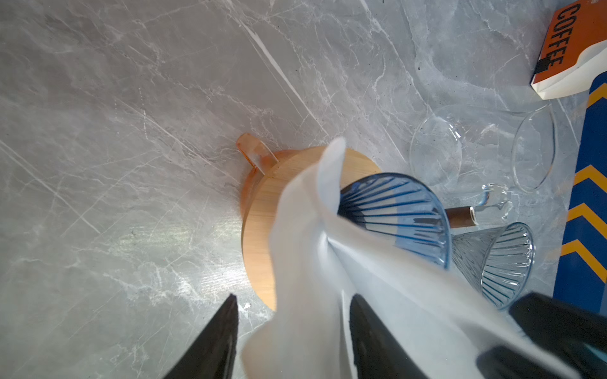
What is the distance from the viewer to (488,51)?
0.332 m

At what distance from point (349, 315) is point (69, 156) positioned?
9.25 inches

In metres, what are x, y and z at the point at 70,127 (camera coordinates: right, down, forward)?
(-0.188, -0.047, 0.164)

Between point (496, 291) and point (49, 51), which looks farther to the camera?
point (496, 291)

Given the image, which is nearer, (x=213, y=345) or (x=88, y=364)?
(x=213, y=345)

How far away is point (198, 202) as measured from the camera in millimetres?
208

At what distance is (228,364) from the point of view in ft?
0.257

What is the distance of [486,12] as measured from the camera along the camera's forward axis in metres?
0.320

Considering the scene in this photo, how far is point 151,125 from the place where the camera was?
0.184 m

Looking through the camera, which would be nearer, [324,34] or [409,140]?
[324,34]

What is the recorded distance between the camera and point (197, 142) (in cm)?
20.0

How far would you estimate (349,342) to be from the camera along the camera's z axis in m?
0.087

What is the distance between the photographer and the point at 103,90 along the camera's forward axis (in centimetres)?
16.8

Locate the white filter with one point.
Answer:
(315,262)

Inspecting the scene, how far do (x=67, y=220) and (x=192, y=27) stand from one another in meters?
0.188

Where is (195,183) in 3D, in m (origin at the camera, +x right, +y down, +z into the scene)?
(-0.105, -0.006, 0.205)

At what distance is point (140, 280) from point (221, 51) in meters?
0.217

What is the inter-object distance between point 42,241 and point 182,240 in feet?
0.337
